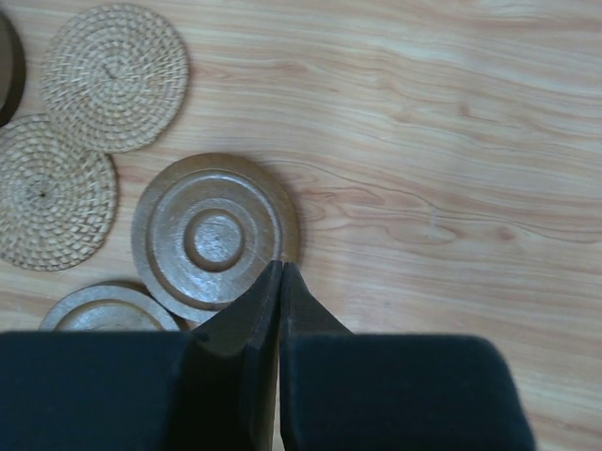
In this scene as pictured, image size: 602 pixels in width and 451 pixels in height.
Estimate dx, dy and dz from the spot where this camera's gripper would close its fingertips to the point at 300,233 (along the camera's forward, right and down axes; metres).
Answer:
(0.089, 0.008, -0.013)

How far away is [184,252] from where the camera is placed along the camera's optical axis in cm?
24.0

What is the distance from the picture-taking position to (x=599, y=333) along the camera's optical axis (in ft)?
0.741

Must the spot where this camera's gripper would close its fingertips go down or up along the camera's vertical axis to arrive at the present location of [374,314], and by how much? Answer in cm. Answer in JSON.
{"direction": "down", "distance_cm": 3.9}

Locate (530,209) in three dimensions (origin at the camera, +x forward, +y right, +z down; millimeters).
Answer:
(227, 145, -9)

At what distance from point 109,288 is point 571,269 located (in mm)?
297

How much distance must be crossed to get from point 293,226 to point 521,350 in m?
0.165

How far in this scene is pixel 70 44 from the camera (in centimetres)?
24.6

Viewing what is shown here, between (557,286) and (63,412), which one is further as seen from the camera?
(557,286)

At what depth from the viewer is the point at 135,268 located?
0.245 m

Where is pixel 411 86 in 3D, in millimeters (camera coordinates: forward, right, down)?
(231, 72, -87)

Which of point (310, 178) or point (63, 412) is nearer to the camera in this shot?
point (63, 412)

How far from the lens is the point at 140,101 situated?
0.239 metres

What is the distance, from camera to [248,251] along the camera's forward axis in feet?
0.763

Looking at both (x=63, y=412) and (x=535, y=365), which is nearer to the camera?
(x=63, y=412)

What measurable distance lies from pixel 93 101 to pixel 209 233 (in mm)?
118

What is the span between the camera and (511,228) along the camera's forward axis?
0.750ft

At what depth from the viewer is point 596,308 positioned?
22.6cm

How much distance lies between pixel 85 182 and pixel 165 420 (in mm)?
254

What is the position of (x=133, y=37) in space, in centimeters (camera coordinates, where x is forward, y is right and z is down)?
(24.3, -11.1, -12.5)

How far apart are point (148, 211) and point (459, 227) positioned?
202 mm

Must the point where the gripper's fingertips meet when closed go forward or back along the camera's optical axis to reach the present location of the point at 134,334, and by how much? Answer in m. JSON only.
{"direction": "back", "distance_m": 0.115}

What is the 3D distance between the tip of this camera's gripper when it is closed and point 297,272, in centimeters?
2.2

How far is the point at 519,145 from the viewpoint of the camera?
0.227m

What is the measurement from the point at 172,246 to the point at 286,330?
17.9cm
